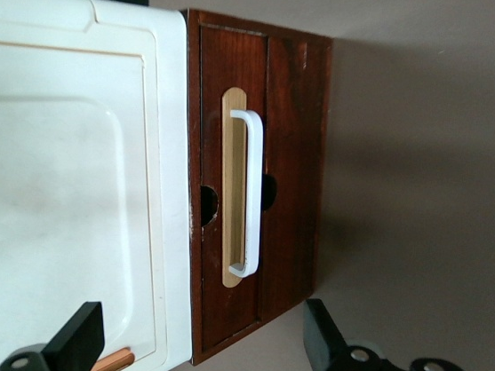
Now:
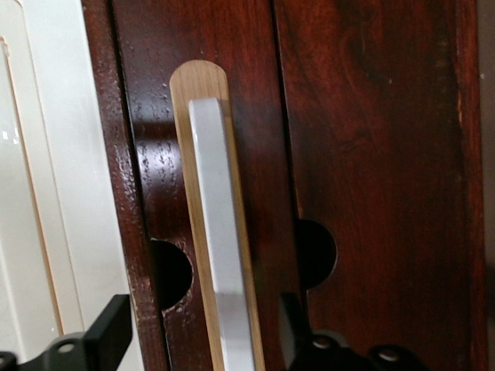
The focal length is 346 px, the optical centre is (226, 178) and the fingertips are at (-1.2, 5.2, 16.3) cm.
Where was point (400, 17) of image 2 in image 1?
[308, 80]
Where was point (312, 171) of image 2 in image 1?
[273, 150]
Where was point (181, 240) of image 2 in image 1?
[215, 187]
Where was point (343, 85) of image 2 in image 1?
[287, 109]
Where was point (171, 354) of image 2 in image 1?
[203, 252]
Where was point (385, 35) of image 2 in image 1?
[303, 87]
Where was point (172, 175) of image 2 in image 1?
[217, 148]
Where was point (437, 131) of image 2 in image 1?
[314, 134]
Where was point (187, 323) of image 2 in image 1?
[212, 233]
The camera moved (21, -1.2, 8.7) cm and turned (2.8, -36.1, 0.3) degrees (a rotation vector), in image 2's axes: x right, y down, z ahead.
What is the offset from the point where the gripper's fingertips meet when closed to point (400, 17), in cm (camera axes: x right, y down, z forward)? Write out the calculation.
Match in image 1: (308, 80)
Lens distortion: small
Without the rotation = (308, 80) rotated by (-2.8, 36.1, -0.3) degrees = (624, 54)
Parallax in x = 624 - 400 = 224 px
Pixels from centre = 624 - 226 = 398 px
Depth = (focal length · move right - pixels from centre · move ahead) / parallax = (346 · 21 - 398 · 8.7) / 224 = (7266 - 3462.6) / 224 = 3803.4 / 224 = 17.0 cm
Right of the camera = (x - centre x) · depth / focal length = (400 - 226) · 17.0 / 346 = 8.5 cm
Down from the camera = (y - centre y) · depth / focal length = (17 - 178) · 17.0 / 346 = -7.9 cm
Offset = (right, down, depth) - fingertips = (8.5, -7.9, 17.0) - (-1.2, 5.2, 16.3) = (9.7, -13.1, 0.7) cm
Between the fingers? no
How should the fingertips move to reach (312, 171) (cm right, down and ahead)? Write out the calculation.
Match in image 1: (273, 150)
Lens distortion: small
Without the rotation = (273, 150) rotated by (-2.8, 36.1, -0.3) degrees = (557, 159)
Parallax in x = 557 - 312 = 245 px
Pixels from centre = 557 - 226 = 331 px
Depth = (focal length · move right - pixels from centre · move ahead) / parallax = (346 · 21 - 331 · 8.7) / 245 = (7266 - 2879.7) / 245 = 4386.3 / 245 = 17.9 cm
Right of the camera = (x - centre x) · depth / focal length = (312 - 226) · 17.9 / 346 = 4.4 cm
Down from the camera = (y - centre y) · depth / focal length = (171 - 178) · 17.9 / 346 = -0.4 cm
Offset = (right, down, depth) - fingertips = (4.4, -0.4, 17.9) - (-1.2, 5.2, 16.3) = (5.6, -5.6, 1.6) cm
Between the fingers? no
